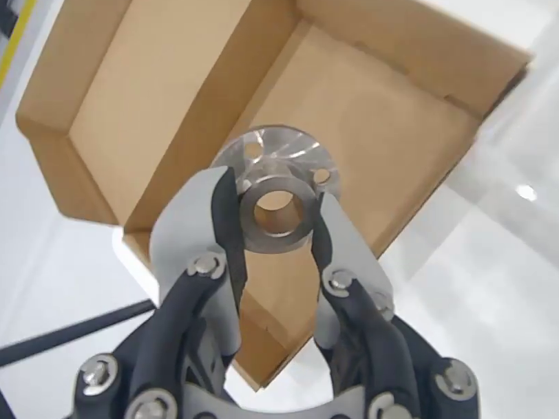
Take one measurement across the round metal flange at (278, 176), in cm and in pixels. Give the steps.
Actual span ~ 5.1 cm
Edge pixels: (259, 127), (305, 242)
Apparent span = sqrt((305 - 259)**2 + (242 - 127)**2) = 124 px
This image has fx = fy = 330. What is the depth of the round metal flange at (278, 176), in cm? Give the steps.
Depth = focal length * actual span / apparent span = 330 * 5.1 / 124 = 13.6 cm
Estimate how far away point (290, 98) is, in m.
0.33
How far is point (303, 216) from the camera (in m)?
0.14
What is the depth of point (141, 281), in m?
0.42
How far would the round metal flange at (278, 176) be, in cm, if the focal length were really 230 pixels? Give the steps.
Depth = focal length * actual span / apparent span = 230 * 5.1 / 124 = 9.5 cm
